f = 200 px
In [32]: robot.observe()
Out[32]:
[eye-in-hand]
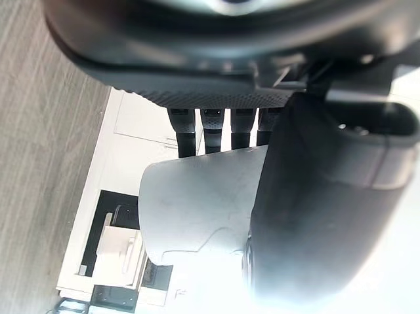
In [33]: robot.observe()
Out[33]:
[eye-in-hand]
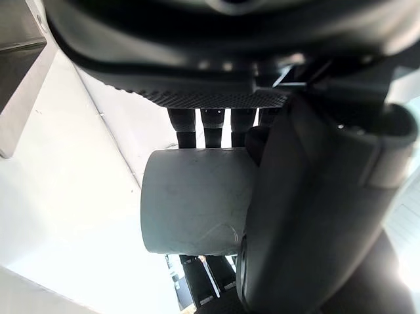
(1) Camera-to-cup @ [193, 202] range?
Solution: 9.1 cm
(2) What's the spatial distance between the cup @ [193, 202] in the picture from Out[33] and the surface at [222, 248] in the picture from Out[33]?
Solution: 2.5 cm
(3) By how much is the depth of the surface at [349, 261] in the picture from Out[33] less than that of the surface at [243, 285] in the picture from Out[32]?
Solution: 3.5 cm
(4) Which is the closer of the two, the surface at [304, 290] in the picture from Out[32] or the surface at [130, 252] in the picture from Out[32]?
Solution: the surface at [304, 290] in the picture from Out[32]
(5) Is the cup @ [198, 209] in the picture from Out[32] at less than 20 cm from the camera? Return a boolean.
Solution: true
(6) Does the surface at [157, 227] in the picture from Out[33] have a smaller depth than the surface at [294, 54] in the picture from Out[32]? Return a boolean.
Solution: false
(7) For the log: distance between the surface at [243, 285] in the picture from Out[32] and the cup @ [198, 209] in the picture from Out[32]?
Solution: 3.9 cm
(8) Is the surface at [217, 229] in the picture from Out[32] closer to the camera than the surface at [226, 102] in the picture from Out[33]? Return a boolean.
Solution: false
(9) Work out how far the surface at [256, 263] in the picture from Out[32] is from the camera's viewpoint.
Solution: 7.1 cm
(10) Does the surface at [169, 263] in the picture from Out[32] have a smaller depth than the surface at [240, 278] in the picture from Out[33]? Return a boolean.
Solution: false
